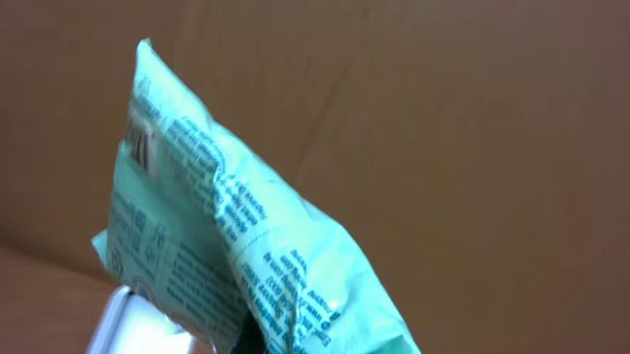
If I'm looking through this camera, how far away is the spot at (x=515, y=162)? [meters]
0.378 m
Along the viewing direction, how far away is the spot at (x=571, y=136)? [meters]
0.361 m
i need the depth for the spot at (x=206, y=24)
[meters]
0.323 m
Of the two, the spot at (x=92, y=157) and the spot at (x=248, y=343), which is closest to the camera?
the spot at (x=248, y=343)
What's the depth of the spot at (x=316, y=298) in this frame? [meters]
0.073 m
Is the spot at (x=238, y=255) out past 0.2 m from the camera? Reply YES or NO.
NO
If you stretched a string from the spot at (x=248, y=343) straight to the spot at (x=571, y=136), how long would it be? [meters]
0.387 m
